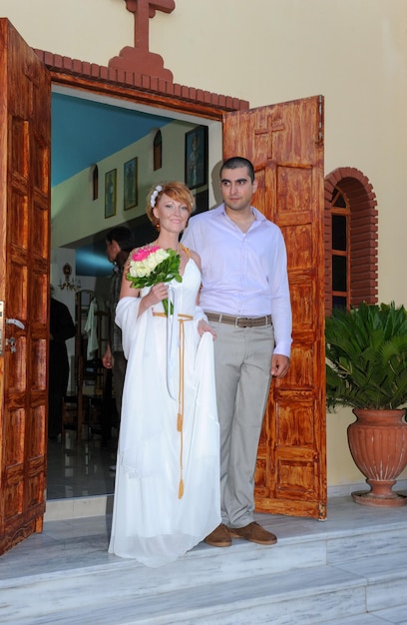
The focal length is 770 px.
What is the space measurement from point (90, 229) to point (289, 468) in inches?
301

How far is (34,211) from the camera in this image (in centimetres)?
437

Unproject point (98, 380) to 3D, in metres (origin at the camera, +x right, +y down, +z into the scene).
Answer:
(-1.52, 0.99, 11.09)

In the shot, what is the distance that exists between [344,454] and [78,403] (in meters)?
4.19

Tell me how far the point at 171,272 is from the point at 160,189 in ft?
1.83

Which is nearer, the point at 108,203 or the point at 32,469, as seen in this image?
the point at 32,469

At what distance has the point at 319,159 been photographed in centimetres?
511

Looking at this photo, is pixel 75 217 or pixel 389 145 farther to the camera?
pixel 75 217

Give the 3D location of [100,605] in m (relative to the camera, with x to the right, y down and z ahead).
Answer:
(-0.50, 1.41, 3.70)

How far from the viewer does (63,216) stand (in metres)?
13.0

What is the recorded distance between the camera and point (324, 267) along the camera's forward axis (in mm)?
5562

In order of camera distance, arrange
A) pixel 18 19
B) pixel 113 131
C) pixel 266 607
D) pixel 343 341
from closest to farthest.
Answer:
pixel 266 607, pixel 18 19, pixel 343 341, pixel 113 131

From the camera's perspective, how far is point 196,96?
17.9ft

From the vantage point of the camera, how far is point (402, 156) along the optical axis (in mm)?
6707

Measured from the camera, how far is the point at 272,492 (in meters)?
5.16

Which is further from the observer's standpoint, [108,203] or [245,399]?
[108,203]

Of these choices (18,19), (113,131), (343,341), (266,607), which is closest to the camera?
(266,607)

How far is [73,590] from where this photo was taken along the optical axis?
3.68 m

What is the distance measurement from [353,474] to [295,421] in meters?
1.43

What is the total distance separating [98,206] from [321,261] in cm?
712

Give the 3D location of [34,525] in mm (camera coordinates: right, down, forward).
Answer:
(-993, 1250, 4504)

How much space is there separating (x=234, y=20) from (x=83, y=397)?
19.3 feet

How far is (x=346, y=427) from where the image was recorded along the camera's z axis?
631 cm
